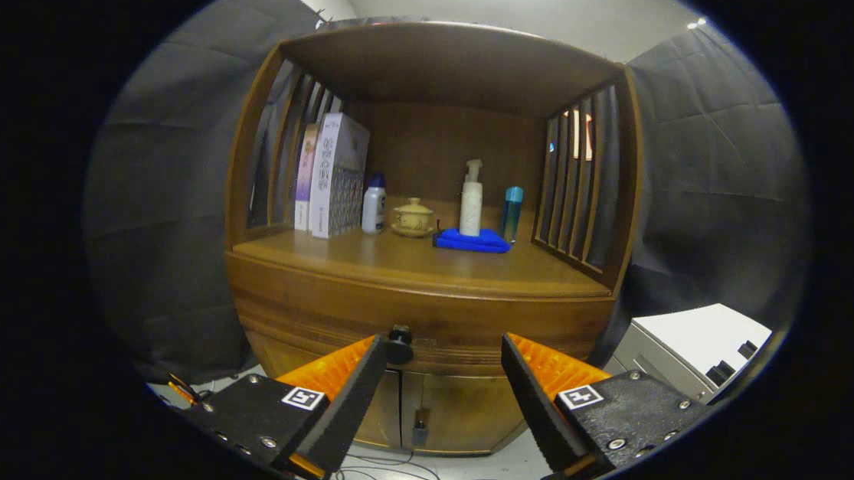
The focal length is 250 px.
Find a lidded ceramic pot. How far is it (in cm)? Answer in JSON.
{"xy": [413, 217], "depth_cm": 48.1}
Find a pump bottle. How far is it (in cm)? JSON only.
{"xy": [471, 200], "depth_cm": 51.2}
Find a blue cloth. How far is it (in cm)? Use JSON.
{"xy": [472, 240], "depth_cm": 44.3}
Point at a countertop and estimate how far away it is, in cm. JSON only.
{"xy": [420, 260], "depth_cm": 35.0}
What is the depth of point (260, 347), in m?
0.28
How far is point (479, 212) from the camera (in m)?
0.52
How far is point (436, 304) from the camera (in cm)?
26.3
